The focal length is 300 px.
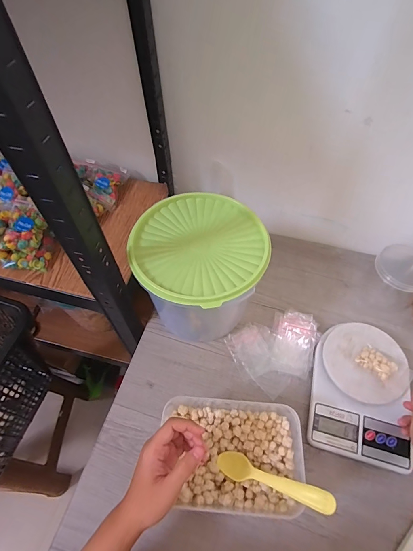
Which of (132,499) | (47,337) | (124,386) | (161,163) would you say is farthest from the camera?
(47,337)

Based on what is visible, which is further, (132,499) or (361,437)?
(361,437)

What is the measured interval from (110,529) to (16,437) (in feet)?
1.846

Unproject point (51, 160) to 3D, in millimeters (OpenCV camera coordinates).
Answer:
(-149, -110, 292)

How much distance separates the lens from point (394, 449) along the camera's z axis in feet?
1.472

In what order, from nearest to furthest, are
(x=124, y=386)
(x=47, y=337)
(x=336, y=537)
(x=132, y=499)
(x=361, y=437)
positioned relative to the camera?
1. (x=132, y=499)
2. (x=336, y=537)
3. (x=361, y=437)
4. (x=124, y=386)
5. (x=47, y=337)

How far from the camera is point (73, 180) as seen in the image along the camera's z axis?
32.4cm

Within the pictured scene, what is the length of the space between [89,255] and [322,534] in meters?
0.489

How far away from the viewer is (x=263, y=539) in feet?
1.344

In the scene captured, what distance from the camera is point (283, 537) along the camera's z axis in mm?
412

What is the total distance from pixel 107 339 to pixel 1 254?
39.5 centimetres

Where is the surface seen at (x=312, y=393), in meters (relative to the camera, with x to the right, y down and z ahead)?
(0.172, 0.192, 0.496)

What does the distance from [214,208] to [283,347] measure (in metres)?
0.275

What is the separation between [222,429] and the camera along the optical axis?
441 millimetres

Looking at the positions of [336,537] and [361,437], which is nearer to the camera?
[336,537]

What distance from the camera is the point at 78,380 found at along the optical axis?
50.14 inches

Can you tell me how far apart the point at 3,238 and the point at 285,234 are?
557 mm

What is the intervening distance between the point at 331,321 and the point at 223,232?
0.287m

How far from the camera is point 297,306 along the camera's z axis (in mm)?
611

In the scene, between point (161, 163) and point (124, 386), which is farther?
point (161, 163)

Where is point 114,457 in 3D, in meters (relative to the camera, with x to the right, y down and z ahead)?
(-0.140, 0.275, 0.462)

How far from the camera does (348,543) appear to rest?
1.324ft

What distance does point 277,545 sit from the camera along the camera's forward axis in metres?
0.407
